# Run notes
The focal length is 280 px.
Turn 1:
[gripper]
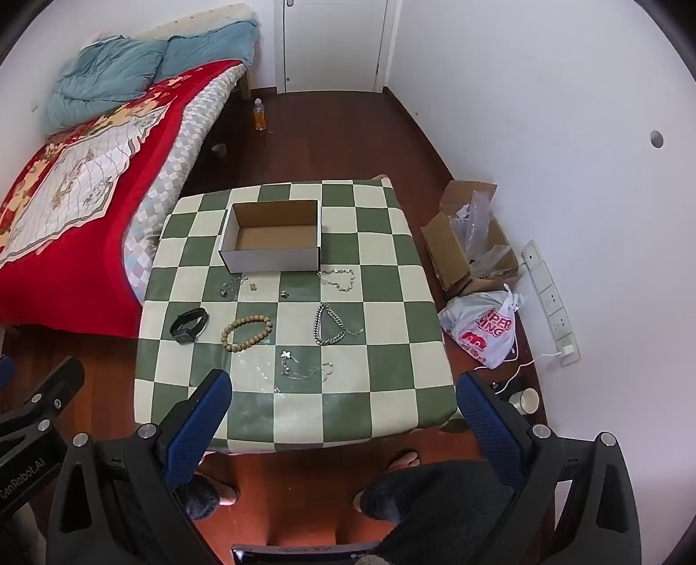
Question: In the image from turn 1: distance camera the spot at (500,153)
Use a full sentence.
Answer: The photo places the spot at (500,153) at a depth of 91.0 centimeters.

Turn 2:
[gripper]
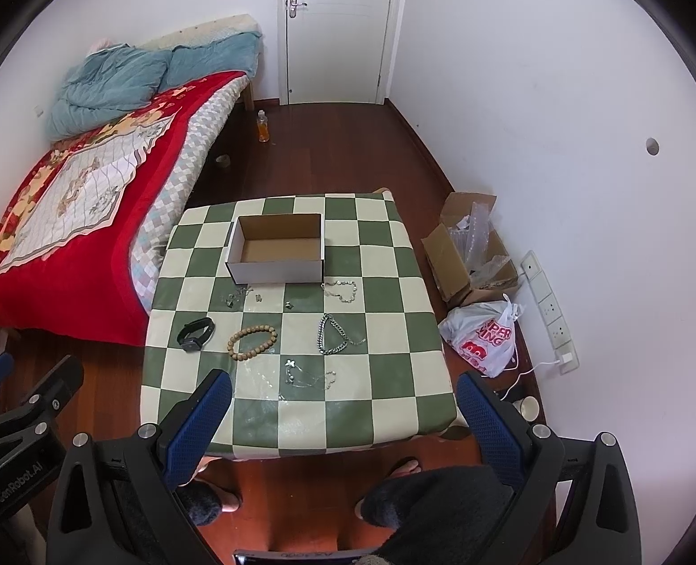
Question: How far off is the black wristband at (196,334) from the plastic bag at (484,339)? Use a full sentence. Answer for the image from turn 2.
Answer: From the plastic bag at (484,339) to the black wristband at (196,334) it is 80.5 centimeters.

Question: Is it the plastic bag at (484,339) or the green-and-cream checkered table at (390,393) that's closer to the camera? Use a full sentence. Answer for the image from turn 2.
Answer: Of the plastic bag at (484,339) and the green-and-cream checkered table at (390,393), the shallower in depth is the green-and-cream checkered table.

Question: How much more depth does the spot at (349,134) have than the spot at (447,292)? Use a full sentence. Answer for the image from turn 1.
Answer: Behind the spot at (447,292), at a greater camera distance, sits the spot at (349,134), by 60.5 centimeters.

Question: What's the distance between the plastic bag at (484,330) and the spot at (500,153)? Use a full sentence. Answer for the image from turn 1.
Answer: As the crow flies, the plastic bag at (484,330) to the spot at (500,153) is 72.0 centimeters.

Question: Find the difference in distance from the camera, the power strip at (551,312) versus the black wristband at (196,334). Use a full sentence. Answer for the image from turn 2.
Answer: Taking the black wristband at (196,334) as the reference, the power strip at (551,312) is farther away by 29.7 centimeters.

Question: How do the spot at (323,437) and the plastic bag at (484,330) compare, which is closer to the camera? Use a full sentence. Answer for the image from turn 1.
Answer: Of the spot at (323,437) and the plastic bag at (484,330), the camera is closer to the spot at (323,437).

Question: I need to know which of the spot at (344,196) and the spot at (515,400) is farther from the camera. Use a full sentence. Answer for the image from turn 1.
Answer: Comparing the spot at (344,196) with the spot at (515,400), the object at greater depth is the spot at (515,400).

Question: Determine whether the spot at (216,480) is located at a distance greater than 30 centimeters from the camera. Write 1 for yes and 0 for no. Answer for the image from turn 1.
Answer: 1

